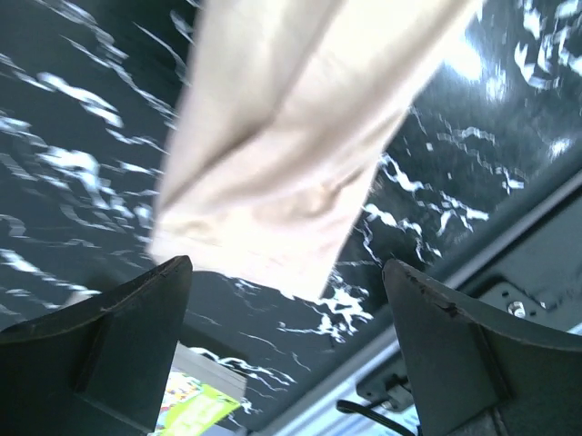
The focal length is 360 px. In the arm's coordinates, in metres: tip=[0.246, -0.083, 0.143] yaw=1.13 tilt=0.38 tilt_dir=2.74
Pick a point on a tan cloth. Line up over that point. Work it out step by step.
Tan cloth: at (306, 85)
Where the gripper would land: (293, 164)
Offset right in the picture ≈ 0.008 m
Offset up in the picture ≈ 0.057 m
Picture right, in the arm's axes = (cos(yaw), sin(yaw)) = (cos(1.13), sin(1.13)) = (0.427, 0.904)
Picture up, in the arm's axes = (-sin(yaw), cos(yaw)) = (-0.904, 0.427)
Move = offset right × picture right + offset up × picture up = 0.008 × (0.427, 0.904) + 0.057 × (-0.904, 0.427) = (-0.048, 0.032) m
Target = tip + move = (0.246, -0.083) + (-0.048, 0.032) = (0.198, -0.051) m
Distance to move = √((-0.048)² + 0.032²) = 0.058 m
Lined up before the move (within 0.02 m)? 0.058 ≥ 0.02, so no
